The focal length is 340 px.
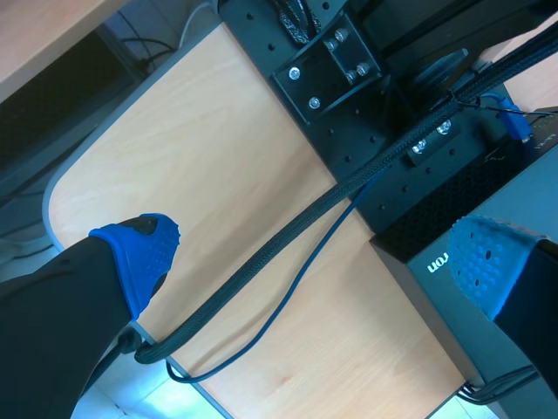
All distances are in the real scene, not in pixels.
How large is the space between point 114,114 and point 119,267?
25.6 cm

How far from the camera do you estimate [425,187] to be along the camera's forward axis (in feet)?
1.13

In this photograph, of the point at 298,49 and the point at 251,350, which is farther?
the point at 251,350

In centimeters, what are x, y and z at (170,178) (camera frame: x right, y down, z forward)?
(-10.2, -3.5, 31.5)

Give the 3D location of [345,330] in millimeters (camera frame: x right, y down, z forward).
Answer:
(69, 123, 370)

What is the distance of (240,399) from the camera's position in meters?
0.37

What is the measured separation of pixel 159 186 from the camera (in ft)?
1.03

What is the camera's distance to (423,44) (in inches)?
8.14

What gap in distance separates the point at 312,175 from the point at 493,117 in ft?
0.63

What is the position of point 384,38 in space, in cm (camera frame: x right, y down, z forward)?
(7.1, -12.3, 23.6)

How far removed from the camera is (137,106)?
29.9 centimetres

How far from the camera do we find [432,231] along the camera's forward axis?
0.961ft

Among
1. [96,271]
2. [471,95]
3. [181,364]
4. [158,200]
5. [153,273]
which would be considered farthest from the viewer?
[181,364]

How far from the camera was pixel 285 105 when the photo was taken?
12.39 inches

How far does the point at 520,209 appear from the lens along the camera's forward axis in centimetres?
28.4

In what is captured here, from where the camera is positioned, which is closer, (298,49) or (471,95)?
(471,95)

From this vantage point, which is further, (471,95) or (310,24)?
(310,24)

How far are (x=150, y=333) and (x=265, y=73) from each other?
0.27 metres

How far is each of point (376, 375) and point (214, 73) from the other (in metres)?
0.36

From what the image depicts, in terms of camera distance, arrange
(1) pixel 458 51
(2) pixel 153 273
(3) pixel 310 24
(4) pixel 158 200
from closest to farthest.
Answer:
(2) pixel 153 273 < (1) pixel 458 51 < (3) pixel 310 24 < (4) pixel 158 200

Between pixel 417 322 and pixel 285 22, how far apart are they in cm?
33.3

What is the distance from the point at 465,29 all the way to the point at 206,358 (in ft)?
1.15

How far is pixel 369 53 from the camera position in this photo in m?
0.25
